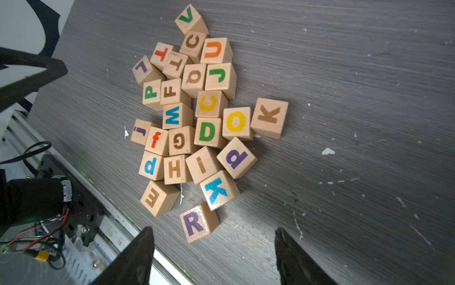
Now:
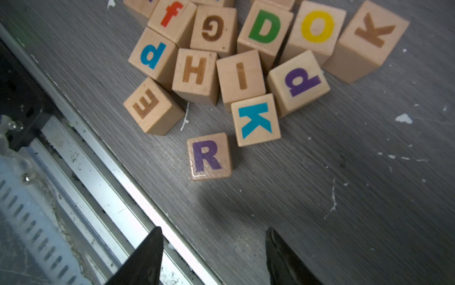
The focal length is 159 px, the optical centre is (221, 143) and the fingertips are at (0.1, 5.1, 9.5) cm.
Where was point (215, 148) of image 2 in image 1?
[196, 216]
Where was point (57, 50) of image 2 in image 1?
[102, 172]
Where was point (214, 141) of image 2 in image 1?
[195, 212]
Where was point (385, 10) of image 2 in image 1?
[271, 99]
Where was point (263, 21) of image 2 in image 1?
[204, 128]
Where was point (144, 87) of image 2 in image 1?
[149, 187]
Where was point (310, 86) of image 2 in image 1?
[242, 159]
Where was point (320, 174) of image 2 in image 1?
[282, 211]
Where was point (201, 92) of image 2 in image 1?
[181, 181]
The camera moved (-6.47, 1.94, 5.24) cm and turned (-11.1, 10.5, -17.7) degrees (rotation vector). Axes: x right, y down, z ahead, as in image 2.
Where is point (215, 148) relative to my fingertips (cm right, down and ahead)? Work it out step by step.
Same point in image 1: (196, 216)
Lens distortion: small
With the camera's turn undone = (196, 216) rotated by (11.1, -10.5, 17.7) degrees = (151, 170)
Disparity in x = 151 - 215 = -64 px
Pixels from centre = 151 - 221 = -70 px
Depth = (focal length · move right - pixels from centre · move ahead) / disparity = (159 · (-6.47) - (-70) · 5.24) / (-64) = (-1028.73 - (-366.8)) / (-64) = -661.93 / (-64) = 10.3 cm
Right of the camera = (x - centre x) · depth / focal length = (215 - 221) · 10.3 / 159 = -0.4 cm
Down from the camera = (y - centre y) · depth / focal length = (148 - 143) · 10.3 / 159 = 0.3 cm
From the fingertips = (right, down, depth) - fingertips = (-0.4, 0.3, 10.3) - (0.1, 5.1, 9.5) = (-0.5, -4.8, 0.8) cm
Would the fingertips close on that exact spot? no
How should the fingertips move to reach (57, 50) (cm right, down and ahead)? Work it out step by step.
Same point in image 1: (102, 172)
Lens distortion: small, but non-square pixels can throw off triangulation
Depth by eye ≈ 16.9 cm
Right of the camera ≈ -17.4 cm
Down from the camera ≈ -9.2 cm
From the fingertips = (right, down, depth) - fingertips = (-17.4, -9.2, 16.9) - (0.1, 5.1, 9.5) = (-17.5, -14.3, 7.4) cm
Would the fingertips close on that exact spot? no
